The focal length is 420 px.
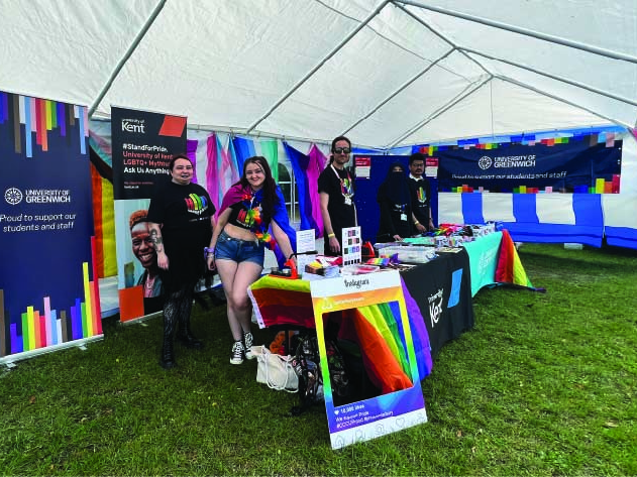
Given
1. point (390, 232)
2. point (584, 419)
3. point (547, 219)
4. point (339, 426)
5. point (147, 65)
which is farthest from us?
point (547, 219)

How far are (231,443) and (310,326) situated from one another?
2.48ft

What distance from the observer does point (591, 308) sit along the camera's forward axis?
4.36 m

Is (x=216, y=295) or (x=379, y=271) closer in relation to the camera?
(x=379, y=271)

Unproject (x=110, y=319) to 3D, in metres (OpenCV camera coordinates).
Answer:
(-2.02, 0.78, 3.83)

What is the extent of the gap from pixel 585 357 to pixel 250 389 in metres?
2.30

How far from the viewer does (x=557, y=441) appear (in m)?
2.08

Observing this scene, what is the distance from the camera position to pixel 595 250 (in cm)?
813

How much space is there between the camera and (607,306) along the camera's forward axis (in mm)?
4433

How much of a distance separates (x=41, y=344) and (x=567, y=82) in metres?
5.37

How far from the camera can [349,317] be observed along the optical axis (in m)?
2.41

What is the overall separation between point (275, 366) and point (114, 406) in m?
0.93

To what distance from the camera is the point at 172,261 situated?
292 centimetres

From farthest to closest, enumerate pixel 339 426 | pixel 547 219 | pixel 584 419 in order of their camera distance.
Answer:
pixel 547 219 → pixel 584 419 → pixel 339 426

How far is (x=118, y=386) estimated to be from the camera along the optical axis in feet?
8.12

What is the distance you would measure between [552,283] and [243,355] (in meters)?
4.21

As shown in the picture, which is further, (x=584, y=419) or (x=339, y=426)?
(x=584, y=419)

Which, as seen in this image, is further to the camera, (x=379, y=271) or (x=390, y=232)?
(x=390, y=232)

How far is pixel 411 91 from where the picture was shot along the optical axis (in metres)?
5.58

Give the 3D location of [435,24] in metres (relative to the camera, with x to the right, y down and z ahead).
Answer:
(1.04, -1.94, 3.94)

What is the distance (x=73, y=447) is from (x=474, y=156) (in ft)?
24.6

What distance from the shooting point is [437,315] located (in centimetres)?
296

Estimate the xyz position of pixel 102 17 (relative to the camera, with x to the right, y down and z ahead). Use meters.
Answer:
(-1.41, -1.44, 2.57)
